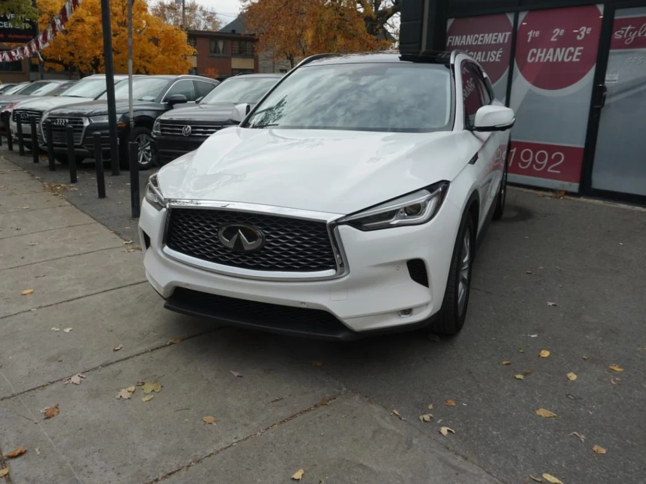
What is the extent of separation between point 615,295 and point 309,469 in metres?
3.21

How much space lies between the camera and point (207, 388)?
3274 mm

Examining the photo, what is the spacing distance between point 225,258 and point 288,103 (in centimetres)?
190

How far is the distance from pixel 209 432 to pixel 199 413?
0.18 metres

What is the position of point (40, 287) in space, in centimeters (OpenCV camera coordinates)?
(-234, 38, 472)

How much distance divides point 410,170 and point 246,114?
2.17 m

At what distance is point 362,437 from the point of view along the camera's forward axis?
9.41 feet

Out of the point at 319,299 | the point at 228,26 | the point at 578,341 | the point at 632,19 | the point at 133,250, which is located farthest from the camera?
the point at 228,26

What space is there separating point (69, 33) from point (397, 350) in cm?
2846

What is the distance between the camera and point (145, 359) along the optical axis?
359cm

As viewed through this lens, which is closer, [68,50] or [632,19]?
[632,19]

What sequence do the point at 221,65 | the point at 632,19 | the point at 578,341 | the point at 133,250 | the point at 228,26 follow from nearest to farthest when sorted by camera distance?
1. the point at 578,341
2. the point at 133,250
3. the point at 632,19
4. the point at 221,65
5. the point at 228,26

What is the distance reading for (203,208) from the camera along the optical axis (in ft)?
10.5

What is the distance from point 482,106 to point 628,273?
6.58 ft

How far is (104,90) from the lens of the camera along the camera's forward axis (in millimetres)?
12314

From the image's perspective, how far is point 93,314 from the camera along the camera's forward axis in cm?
422

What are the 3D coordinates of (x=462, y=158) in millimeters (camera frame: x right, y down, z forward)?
(879, -530, 3710)

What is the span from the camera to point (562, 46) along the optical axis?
784 centimetres

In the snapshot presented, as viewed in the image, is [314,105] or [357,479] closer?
[357,479]

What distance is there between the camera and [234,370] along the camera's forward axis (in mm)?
3470

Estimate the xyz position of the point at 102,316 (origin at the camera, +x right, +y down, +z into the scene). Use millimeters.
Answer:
(-1607, 544, 4184)

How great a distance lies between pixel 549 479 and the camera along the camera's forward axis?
2603 millimetres

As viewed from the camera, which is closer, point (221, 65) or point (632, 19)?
point (632, 19)
